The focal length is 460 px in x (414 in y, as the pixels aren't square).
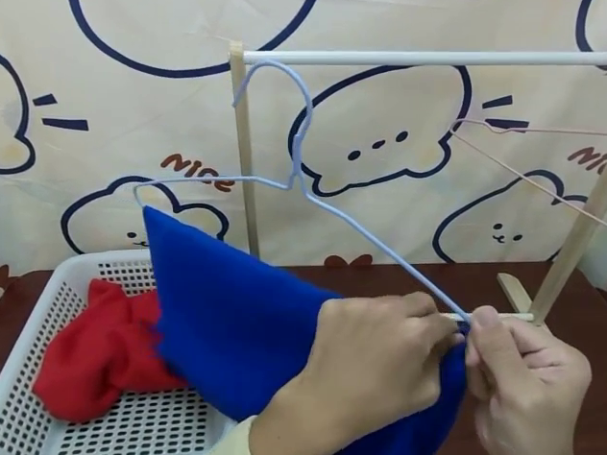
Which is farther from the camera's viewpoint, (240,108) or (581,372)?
(240,108)

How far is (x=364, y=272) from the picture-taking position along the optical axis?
825mm

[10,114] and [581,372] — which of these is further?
[10,114]

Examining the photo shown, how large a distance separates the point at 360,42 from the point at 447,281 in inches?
18.89

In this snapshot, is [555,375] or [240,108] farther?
[240,108]

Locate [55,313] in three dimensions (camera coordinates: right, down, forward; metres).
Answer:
(-0.331, 0.127, 0.616)

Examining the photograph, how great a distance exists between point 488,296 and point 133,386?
1.884ft

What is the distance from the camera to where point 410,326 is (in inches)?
11.09

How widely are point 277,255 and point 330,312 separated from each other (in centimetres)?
48.8

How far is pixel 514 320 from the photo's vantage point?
11.57 inches

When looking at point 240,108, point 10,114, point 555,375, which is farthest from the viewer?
point 10,114

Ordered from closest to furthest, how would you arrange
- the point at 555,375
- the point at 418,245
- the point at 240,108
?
the point at 555,375 → the point at 240,108 → the point at 418,245

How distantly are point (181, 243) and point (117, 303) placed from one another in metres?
0.254

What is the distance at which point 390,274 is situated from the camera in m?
0.828

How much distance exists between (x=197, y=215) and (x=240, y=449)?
1.593 feet

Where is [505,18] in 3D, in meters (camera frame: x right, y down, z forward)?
(0.246, -0.285, 0.557)

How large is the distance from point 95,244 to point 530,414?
677 mm

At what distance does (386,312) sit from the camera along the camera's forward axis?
0.297 metres

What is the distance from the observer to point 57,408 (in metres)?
0.546

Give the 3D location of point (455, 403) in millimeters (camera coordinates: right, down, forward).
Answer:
(120, 155, 362)

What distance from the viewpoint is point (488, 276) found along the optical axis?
82.8cm

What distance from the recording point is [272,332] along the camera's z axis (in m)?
0.435

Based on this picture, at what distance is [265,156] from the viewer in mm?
671
